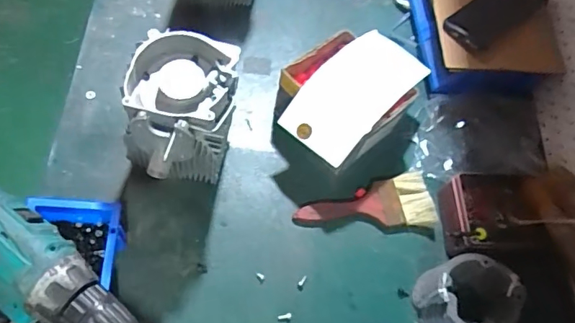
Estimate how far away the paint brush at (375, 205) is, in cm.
70.2
